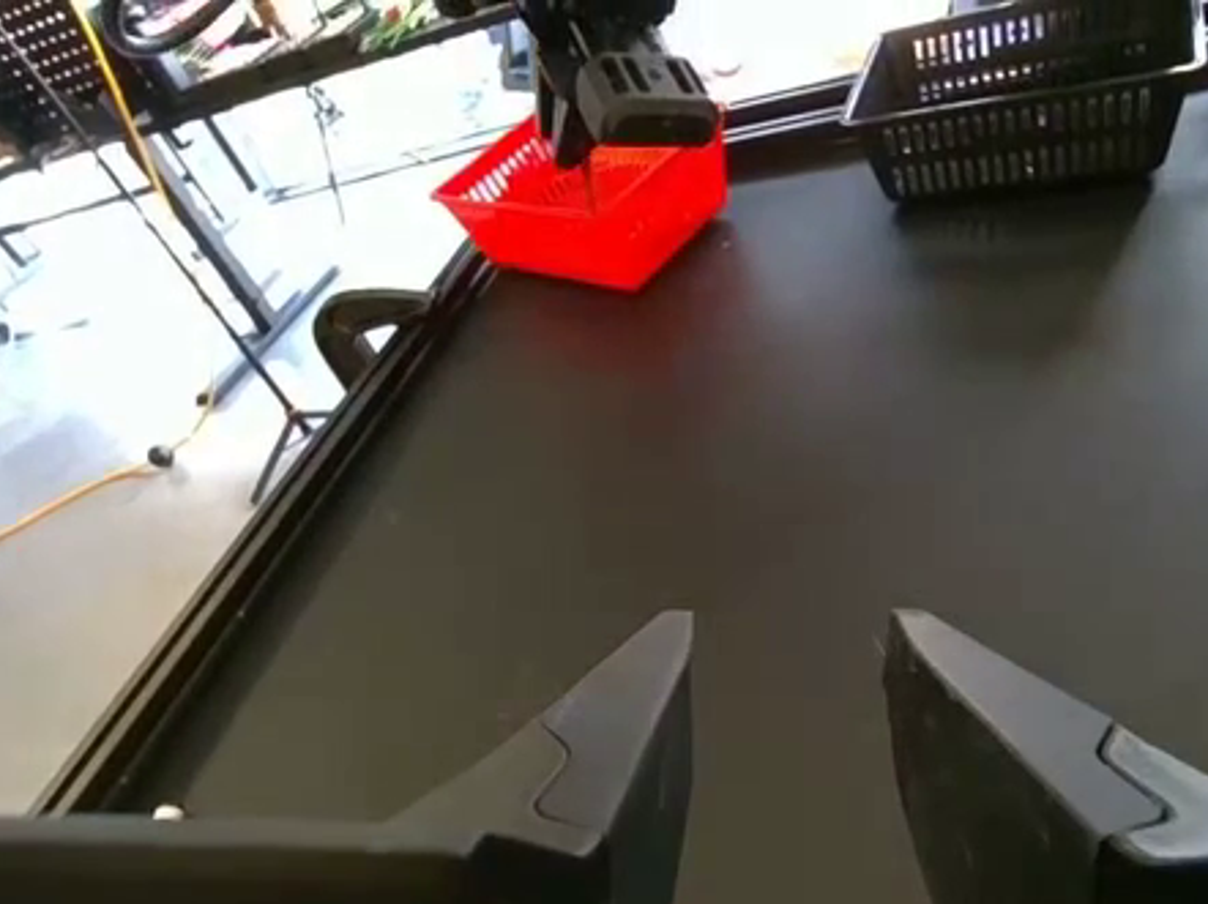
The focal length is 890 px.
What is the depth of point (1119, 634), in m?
0.25
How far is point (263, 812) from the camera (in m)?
0.30
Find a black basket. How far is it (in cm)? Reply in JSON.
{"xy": [966, 126], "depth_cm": 40.9}
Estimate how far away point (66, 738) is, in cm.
172.3
